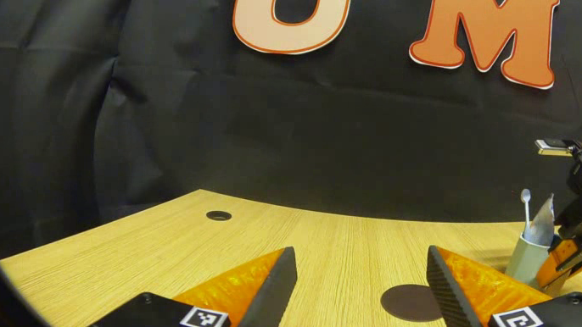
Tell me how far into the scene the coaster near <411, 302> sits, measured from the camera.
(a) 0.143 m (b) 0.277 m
(b) 0.277 m
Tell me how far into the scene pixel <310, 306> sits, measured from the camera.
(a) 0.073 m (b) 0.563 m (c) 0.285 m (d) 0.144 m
(c) 0.285 m
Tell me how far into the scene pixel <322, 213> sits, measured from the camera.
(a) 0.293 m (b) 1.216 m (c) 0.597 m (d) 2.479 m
(c) 0.597 m
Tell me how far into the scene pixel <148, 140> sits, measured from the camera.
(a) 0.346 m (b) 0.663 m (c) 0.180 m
(b) 0.663 m
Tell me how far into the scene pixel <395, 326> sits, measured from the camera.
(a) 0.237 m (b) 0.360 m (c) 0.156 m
(a) 0.237 m
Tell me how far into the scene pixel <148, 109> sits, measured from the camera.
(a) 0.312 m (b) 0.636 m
(b) 0.636 m
